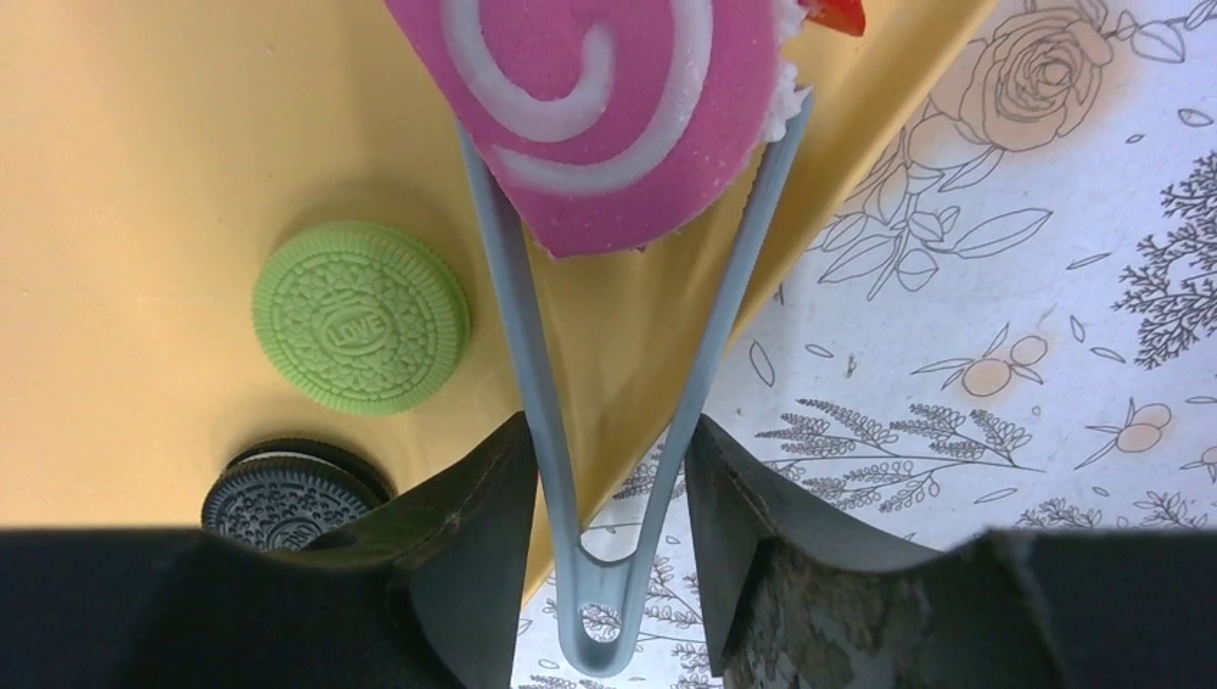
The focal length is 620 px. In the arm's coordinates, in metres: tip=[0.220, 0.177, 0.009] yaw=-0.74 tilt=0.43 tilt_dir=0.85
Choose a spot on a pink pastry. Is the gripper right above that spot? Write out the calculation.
Pink pastry: pixel (619, 96)
Going straight down, the gripper lands at: (611, 421)
Error right in the image ≈ 0.003 m
Error up in the image ≈ 0.075 m
Image right, in the arm's axes = (cos(yaw), sin(yaw)) = (cos(-0.74), sin(-0.74)) = (0.738, -0.674)
Image up, in the arm's axes = (-sin(yaw), cos(yaw)) = (0.674, 0.738)
Move = error right × image right + error up × image up = 0.003 × (0.738, -0.674) + 0.075 × (0.674, 0.738) = (0.053, 0.053) m
Goal = tip + move = (0.220, 0.177) + (0.053, 0.053) = (0.273, 0.230) m
Distance to move = √(0.053² + 0.053²) = 0.075 m
Lined up (within 0.02 m)? 0.075 ≥ 0.02, so no
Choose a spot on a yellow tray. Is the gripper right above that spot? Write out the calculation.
Yellow tray: pixel (217, 122)
Going straight down, the gripper lands at: (611, 421)
Error right in the image ≈ -0.076 m
Error up in the image ≈ 0.070 m
Image right, in the arm's axes = (cos(yaw), sin(yaw)) = (cos(-0.74), sin(-0.74)) = (0.738, -0.674)
Image up, in the arm's axes = (-sin(yaw), cos(yaw)) = (0.674, 0.738)
Move = error right × image right + error up × image up = -0.076 × (0.738, -0.674) + 0.070 × (0.674, 0.738) = (-0.009, 0.103) m
Goal = tip + move = (0.220, 0.177) + (-0.009, 0.103) = (0.211, 0.280) m
Distance to move = √((-0.009)² + 0.103²) = 0.103 m
Lined up (within 0.02 m)? 0.103 ≥ 0.02, so no
